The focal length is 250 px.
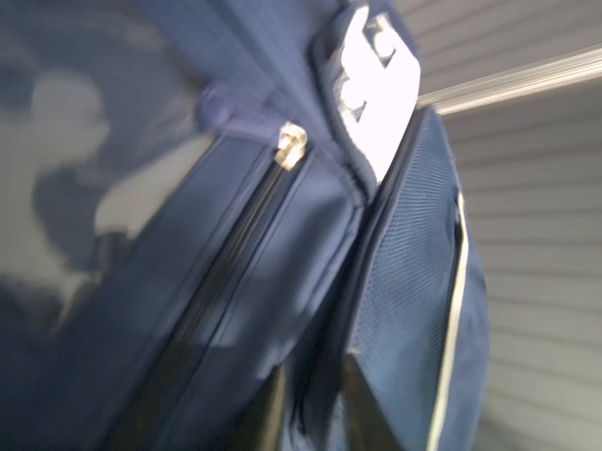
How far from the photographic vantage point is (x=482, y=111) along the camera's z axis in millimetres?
576

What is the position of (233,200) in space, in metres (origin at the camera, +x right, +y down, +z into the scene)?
(-0.021, -0.008, 0.081)

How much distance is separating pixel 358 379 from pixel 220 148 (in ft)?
0.260

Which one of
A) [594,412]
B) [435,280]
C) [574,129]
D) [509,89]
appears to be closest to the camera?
[435,280]

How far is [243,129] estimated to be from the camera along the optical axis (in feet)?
0.262

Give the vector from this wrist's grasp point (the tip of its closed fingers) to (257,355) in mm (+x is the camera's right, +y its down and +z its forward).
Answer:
(-18, -12, -15)

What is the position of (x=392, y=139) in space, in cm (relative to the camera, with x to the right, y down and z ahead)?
(4.8, -4.2, 13.0)

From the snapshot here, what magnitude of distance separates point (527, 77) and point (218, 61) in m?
0.720

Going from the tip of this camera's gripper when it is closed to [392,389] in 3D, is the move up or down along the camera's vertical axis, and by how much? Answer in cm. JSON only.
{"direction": "down", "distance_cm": 2.1}

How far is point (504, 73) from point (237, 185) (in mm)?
709

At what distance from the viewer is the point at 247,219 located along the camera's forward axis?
83 mm

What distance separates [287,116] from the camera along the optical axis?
0.293ft

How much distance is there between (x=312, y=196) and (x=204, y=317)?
52mm

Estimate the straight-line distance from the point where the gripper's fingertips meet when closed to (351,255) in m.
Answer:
0.043

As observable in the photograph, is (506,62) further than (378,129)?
Yes

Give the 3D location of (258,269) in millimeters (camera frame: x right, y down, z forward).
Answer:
(-14, 13, 84)

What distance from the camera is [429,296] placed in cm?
14.2

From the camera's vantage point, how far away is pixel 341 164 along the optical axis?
0.351 ft

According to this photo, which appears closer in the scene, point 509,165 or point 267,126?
point 267,126

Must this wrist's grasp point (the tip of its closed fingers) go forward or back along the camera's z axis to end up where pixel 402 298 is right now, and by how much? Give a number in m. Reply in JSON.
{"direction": "forward", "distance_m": 0.026}

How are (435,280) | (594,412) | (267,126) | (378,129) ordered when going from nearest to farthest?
(267,126)
(378,129)
(435,280)
(594,412)

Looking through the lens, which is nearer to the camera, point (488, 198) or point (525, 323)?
point (525, 323)

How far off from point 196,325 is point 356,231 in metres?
0.068

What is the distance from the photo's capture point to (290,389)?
3.33 inches

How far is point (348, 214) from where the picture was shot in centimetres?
10.6

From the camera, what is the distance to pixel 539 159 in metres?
0.501

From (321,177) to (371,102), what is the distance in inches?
2.15
